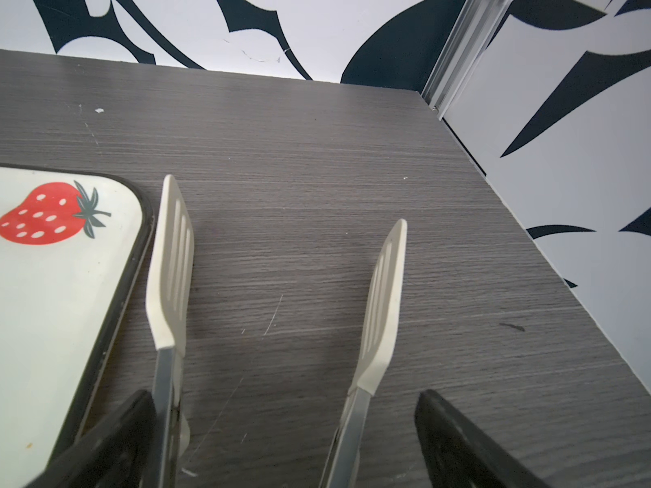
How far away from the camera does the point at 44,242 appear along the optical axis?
0.151 meters

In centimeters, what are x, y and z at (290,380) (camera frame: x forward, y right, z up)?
(14.9, -2.0, -7.0)

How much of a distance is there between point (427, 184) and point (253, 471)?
0.863ft

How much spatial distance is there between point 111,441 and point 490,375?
19.8 centimetres

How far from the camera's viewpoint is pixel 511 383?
0.600 feet

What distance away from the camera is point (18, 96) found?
229mm

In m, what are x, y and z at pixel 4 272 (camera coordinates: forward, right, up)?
(0.135, -0.188, -0.015)

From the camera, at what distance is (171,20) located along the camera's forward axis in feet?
1.002

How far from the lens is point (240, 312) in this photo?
0.534ft

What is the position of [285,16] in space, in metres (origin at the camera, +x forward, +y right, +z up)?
(0.334, -0.052, 0.261)

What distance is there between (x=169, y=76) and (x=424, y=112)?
0.327 metres

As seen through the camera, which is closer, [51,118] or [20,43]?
[51,118]

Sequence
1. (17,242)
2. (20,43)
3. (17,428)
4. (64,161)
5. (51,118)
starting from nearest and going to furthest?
(17,428) < (17,242) < (64,161) < (51,118) < (20,43)

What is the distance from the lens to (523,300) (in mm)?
227

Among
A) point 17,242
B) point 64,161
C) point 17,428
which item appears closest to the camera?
point 17,428

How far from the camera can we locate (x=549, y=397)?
0.184 m

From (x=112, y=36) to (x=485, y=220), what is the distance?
1.500ft

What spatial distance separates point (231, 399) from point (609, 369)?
24.7 cm

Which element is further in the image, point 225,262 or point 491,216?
point 491,216

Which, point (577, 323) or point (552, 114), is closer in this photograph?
point (577, 323)

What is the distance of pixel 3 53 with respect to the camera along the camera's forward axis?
26.6 cm

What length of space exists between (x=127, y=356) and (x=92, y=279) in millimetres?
51

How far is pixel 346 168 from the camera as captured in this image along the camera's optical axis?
27.5cm
